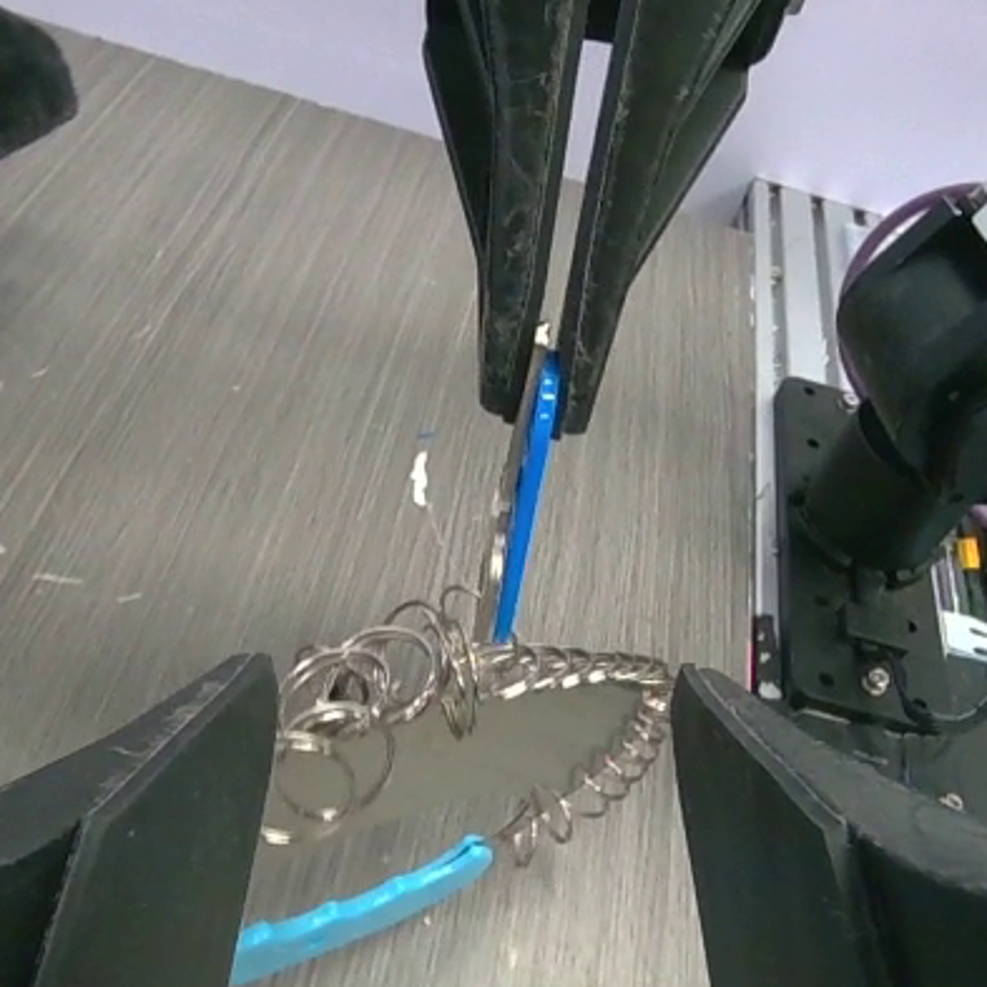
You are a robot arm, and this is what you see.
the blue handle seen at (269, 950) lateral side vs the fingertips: left
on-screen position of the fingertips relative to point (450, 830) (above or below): above
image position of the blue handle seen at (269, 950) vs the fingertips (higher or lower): lower
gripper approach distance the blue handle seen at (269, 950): 8 mm
